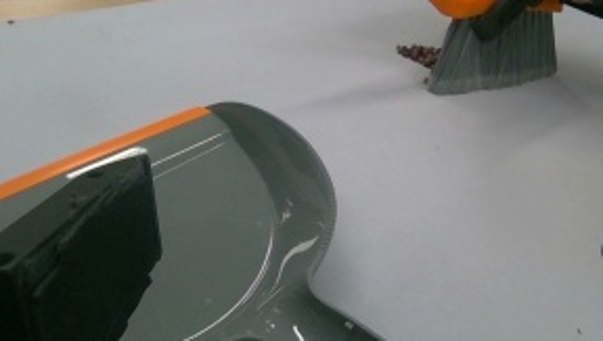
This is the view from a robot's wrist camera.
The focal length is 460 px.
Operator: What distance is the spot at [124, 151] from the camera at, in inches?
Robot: 9.9 in
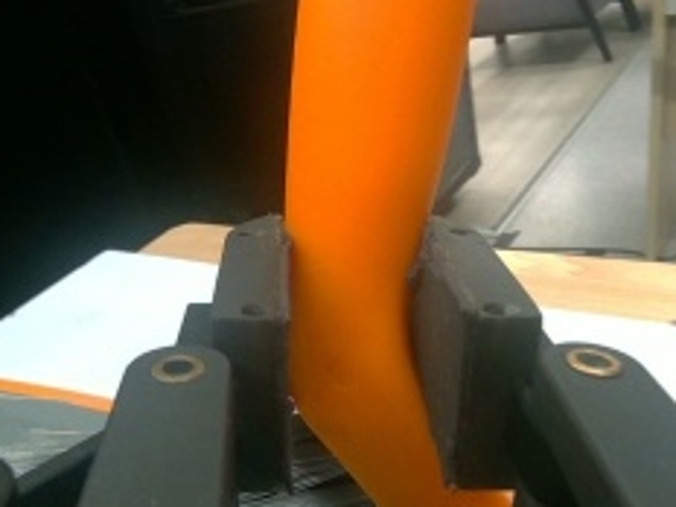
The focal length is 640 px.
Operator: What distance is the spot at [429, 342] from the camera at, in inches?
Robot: 3.7 in
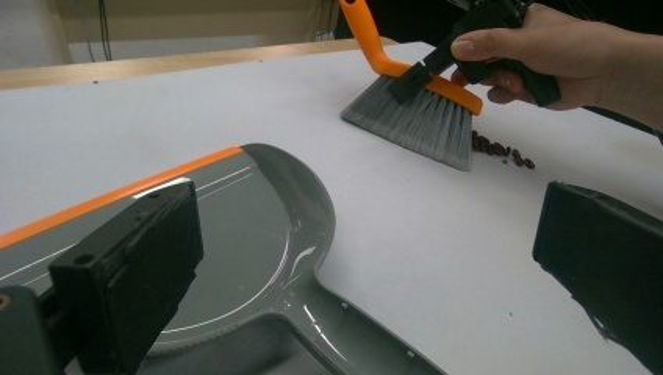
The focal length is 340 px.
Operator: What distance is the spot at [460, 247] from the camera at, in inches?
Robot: 9.7 in
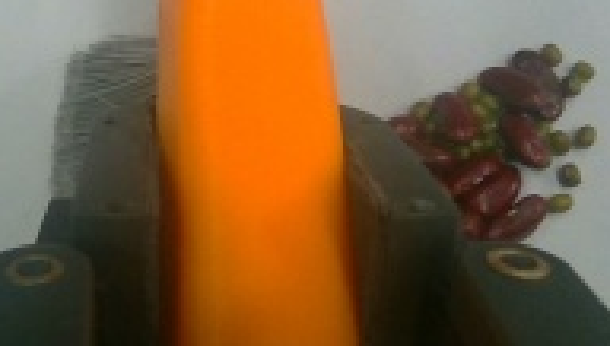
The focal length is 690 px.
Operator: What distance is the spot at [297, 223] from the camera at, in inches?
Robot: 3.4 in
